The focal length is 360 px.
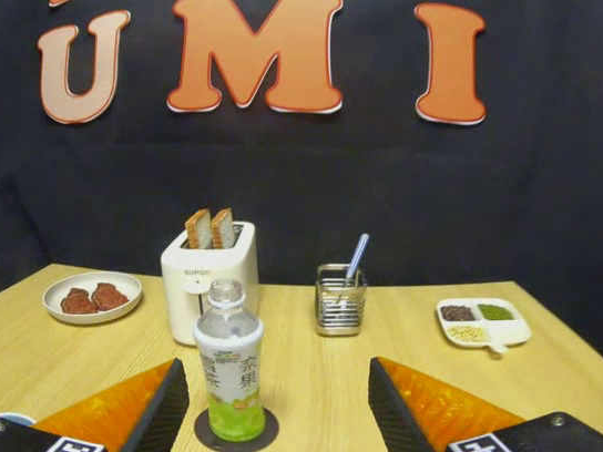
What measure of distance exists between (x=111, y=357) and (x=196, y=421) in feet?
0.621

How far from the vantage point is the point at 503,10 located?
568 mm

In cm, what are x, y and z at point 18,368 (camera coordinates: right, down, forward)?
(-39.9, 24.0, 36.2)

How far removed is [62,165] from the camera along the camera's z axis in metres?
0.763

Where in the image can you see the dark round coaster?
[263, 438]

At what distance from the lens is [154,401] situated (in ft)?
0.334

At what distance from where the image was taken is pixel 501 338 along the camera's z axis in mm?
474

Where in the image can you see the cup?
(8, 420)

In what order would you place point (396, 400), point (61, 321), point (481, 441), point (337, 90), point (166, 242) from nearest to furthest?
1. point (481, 441)
2. point (396, 400)
3. point (61, 321)
4. point (337, 90)
5. point (166, 242)

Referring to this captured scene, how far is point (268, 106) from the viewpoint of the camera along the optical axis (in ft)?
2.188

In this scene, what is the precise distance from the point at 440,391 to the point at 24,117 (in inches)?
42.66

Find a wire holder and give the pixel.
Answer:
(340, 301)

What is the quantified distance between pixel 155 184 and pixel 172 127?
0.147 meters

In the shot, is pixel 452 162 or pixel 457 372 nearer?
pixel 457 372

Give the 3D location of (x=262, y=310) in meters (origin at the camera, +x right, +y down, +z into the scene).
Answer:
(-0.067, 0.170, 0.617)

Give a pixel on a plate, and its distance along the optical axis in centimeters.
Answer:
(93,297), 57.8 centimeters

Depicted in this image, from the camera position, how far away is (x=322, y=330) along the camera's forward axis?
536mm

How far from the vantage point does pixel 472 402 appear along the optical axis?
9.8cm

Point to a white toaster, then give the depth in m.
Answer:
[205,273], 0.442 m

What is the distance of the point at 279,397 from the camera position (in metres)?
0.391

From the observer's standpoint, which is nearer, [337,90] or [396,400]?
[396,400]

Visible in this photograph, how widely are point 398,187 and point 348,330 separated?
0.334 meters

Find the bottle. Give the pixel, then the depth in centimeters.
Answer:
(230, 375), 27.0 centimeters
